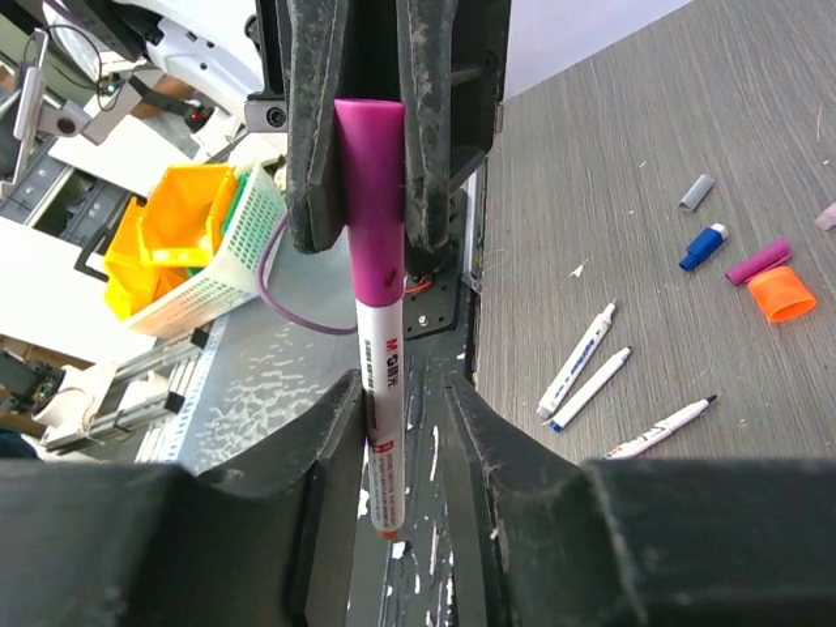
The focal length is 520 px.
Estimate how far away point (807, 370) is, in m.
0.307
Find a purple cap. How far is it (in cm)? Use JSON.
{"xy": [776, 254], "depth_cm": 34.5}
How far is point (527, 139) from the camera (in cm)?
60.2
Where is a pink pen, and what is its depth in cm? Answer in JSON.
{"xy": [370, 124], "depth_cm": 8.5}
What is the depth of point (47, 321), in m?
3.045
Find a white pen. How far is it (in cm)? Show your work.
Pixel: (558, 388)
Opposite edges: (541, 415), (616, 303)
Size in the image = √((616 − 541)² + (415 − 303)²) = 135 px
Actual size ≈ 10.8 cm
Distance from the camera = focal length × actual size / size in the image = 520 × 10.8 / 135 = 41.6 cm
